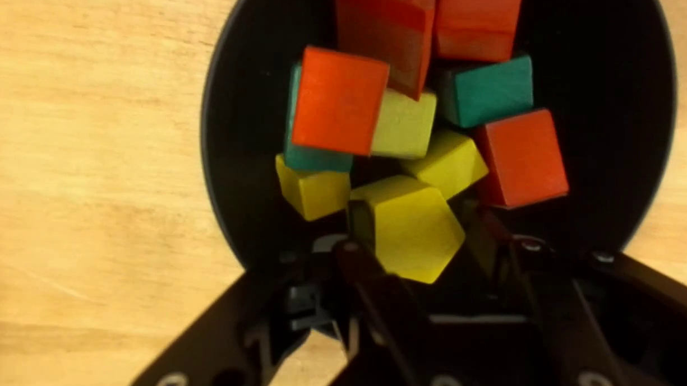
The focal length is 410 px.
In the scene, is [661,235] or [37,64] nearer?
[37,64]

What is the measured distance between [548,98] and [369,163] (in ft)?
0.282

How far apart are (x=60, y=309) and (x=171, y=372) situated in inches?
7.40

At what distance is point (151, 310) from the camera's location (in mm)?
226

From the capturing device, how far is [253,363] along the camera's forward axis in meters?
0.094

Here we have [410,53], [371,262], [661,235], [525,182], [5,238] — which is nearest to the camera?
[371,262]

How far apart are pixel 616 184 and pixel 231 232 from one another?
152 mm

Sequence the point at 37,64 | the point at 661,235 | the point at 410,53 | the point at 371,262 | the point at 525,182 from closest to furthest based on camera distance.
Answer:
the point at 371,262 < the point at 410,53 < the point at 525,182 < the point at 37,64 < the point at 661,235

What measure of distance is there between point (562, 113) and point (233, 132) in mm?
141

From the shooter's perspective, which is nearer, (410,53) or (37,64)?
(410,53)

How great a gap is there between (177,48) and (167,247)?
0.100m

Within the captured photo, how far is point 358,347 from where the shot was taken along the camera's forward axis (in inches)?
3.86

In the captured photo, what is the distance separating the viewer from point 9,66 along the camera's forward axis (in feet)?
0.609

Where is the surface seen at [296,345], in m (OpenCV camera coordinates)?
(-0.014, 0.045, 0.122)

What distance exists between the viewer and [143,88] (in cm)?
19.3

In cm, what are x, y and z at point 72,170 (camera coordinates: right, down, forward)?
(-13.1, -1.1, 20.1)

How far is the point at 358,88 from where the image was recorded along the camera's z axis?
133 millimetres

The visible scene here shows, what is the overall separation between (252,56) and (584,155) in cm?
14.3

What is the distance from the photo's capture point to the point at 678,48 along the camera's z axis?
208mm

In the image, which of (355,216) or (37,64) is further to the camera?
(37,64)

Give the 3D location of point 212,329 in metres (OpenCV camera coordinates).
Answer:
(-0.028, 0.030, 0.090)

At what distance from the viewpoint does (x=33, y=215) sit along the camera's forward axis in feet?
0.675

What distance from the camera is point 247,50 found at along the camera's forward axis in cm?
14.4
